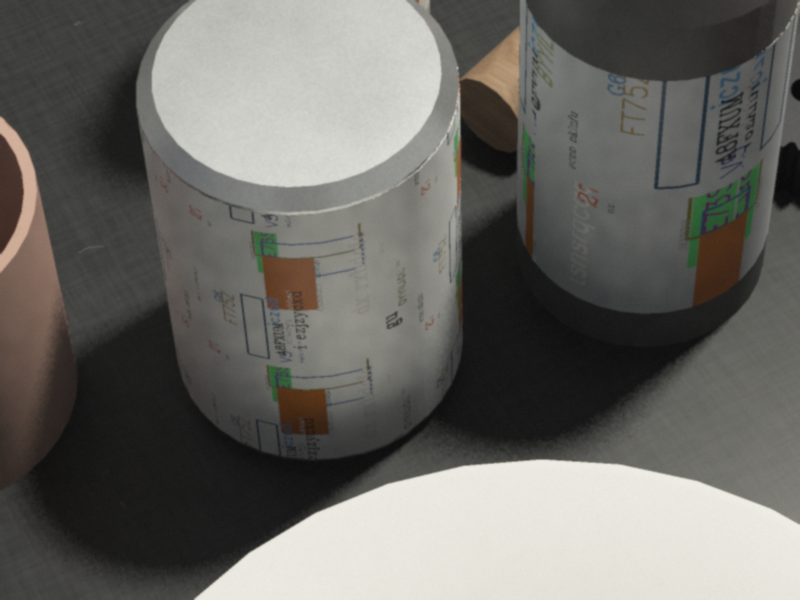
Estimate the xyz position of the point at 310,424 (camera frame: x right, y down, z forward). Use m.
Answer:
(-0.022, 0.031, 0.663)

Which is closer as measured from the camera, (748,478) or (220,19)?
(220,19)

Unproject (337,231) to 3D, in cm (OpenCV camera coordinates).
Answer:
(-1.4, -1.5, 60.2)

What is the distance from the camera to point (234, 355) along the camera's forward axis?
64.7cm

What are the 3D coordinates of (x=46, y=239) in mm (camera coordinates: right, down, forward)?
(-85, -15, 648)

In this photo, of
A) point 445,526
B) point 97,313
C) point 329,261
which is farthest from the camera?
point 97,313

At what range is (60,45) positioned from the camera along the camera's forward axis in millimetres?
766

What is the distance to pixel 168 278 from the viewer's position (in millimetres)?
652

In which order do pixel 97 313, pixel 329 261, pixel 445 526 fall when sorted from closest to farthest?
pixel 329 261
pixel 445 526
pixel 97 313

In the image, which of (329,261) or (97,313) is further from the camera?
(97,313)

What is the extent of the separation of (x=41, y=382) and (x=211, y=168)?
9.6 cm

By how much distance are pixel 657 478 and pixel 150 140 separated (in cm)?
14.9

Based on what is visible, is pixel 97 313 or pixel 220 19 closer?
pixel 220 19

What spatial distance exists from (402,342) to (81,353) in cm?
10.0

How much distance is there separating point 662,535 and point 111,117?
0.677 feet

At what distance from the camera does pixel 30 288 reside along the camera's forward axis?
2.096 ft

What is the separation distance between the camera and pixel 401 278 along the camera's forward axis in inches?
24.68

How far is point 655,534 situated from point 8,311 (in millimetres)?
163

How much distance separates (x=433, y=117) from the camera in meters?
0.60

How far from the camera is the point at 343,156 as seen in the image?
598 millimetres

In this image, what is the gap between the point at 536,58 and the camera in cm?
63.5

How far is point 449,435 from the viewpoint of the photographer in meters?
0.69

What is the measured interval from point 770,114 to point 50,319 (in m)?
0.18
